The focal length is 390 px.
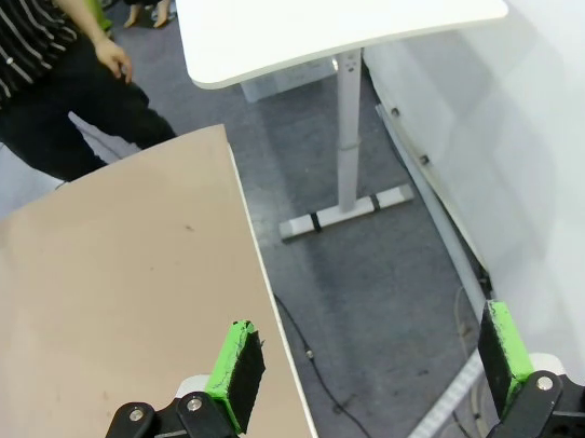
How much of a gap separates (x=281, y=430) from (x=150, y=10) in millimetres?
2875

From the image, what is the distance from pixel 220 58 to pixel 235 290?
15.14 inches

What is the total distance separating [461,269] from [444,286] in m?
0.107

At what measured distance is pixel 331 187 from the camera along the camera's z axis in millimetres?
1585

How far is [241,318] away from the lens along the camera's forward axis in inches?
16.89

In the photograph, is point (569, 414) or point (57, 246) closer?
point (569, 414)

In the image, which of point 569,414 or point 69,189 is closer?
point 569,414

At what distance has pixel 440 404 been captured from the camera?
1.126 meters

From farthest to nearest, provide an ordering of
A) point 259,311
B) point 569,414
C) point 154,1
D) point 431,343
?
point 154,1 > point 431,343 > point 259,311 > point 569,414

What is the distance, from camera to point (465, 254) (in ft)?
4.080

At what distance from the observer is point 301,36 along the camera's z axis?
0.621m

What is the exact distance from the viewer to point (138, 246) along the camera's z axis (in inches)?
19.05

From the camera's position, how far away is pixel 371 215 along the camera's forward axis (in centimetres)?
149.9

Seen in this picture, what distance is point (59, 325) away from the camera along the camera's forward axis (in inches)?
17.16

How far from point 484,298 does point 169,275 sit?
1.054 meters

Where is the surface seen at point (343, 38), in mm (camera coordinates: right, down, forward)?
(85, -305, 613)

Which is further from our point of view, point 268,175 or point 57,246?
point 268,175

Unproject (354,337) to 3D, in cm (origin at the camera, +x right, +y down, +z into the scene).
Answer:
(21.0, 40.0, 128.5)

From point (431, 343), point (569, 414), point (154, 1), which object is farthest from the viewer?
point (154, 1)

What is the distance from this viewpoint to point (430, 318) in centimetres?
127.8

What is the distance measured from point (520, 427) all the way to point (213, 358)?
387mm

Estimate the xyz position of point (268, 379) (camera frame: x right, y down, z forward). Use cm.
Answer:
(-2.5, 16.5, 38.3)

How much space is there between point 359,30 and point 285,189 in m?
1.013
